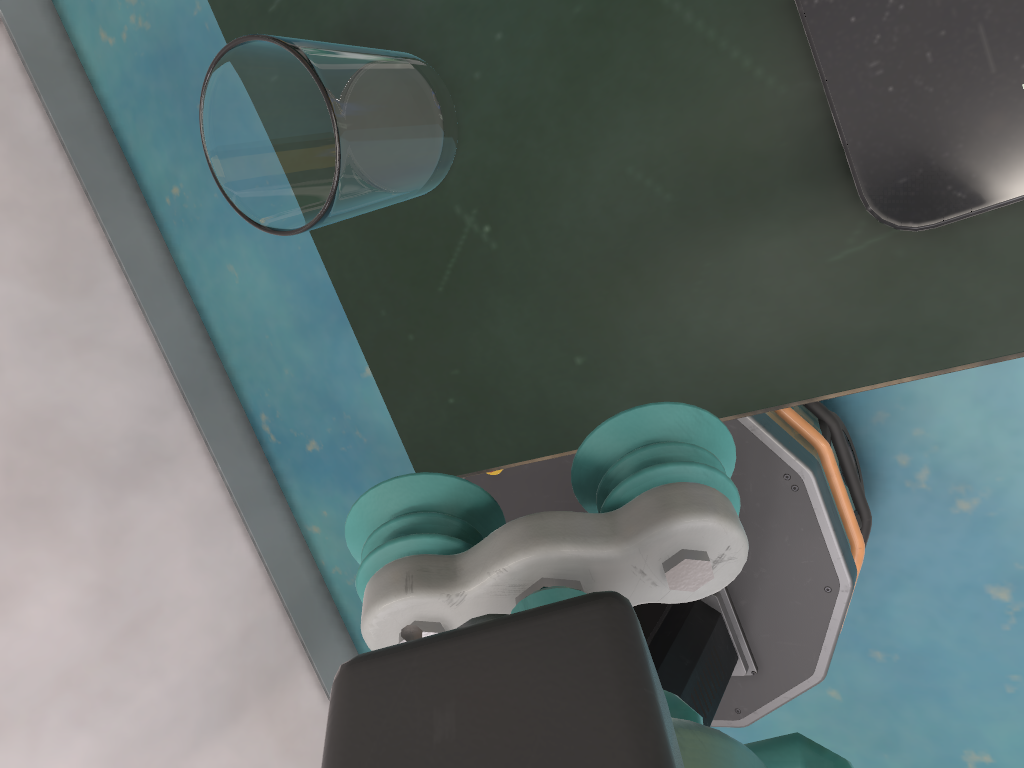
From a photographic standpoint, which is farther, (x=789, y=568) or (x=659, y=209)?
(x=789, y=568)

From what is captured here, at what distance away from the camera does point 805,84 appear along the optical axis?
0.289 meters

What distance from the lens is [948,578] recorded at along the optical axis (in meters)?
1.070

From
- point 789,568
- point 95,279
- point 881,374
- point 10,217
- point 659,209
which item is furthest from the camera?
point 95,279

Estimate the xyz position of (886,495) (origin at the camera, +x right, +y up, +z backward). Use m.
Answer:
(0.532, -0.159, -1.076)

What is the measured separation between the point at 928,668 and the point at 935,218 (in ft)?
3.595

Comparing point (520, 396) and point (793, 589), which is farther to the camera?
point (793, 589)

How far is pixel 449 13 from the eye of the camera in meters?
0.353

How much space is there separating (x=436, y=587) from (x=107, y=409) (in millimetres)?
1604

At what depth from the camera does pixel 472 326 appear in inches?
16.01

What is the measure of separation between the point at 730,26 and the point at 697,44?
14 mm

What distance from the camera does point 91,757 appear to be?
1355mm

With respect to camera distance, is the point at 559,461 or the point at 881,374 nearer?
the point at 881,374

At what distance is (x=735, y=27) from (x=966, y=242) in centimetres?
11.9

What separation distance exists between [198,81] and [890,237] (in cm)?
151.0

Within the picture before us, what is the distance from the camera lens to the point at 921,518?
106.2 centimetres

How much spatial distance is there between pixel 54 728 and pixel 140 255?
3.073 feet

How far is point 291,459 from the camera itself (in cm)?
172.8

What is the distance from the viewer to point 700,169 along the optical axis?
1.048 feet

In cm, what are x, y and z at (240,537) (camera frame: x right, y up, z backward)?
(-60.4, -34.2, -168.4)

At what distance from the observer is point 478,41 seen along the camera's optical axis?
351 millimetres

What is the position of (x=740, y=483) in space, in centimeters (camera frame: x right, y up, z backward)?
(27.3, -11.9, -90.3)

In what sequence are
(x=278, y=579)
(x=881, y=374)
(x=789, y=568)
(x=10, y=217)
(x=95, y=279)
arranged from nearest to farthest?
(x=881, y=374), (x=789, y=568), (x=10, y=217), (x=95, y=279), (x=278, y=579)
